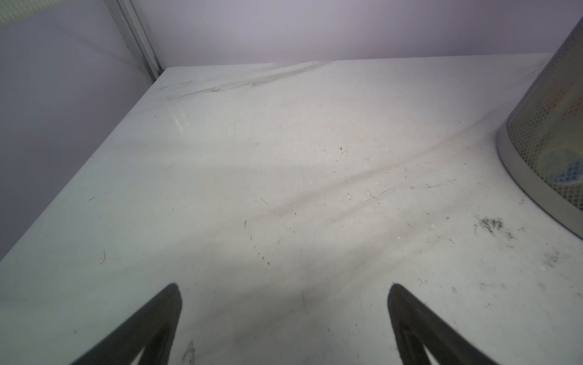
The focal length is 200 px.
> What's the camera's distance to the spot at [115, 203]? In cm, please. Digits only.
20.2
> What's the camera's distance to the spot at [438, 31]? In cm, please. Digits only.
35.6
> What's the camera's distance to the spot at [446, 23]? In cm, please. Digits only.
34.8
> What's the camera's distance to the spot at [319, 224]? In cm, please. Digits only.
17.5
> What's the camera's distance to the spot at [346, 23]? In cm, please. Digits only.
35.5
> What's the camera's distance to the spot at [76, 60]? In cm, please. Digits only.
26.3
> Are the camera and the spot at [324, 13] separated by more than 80 cm? True or false?
False
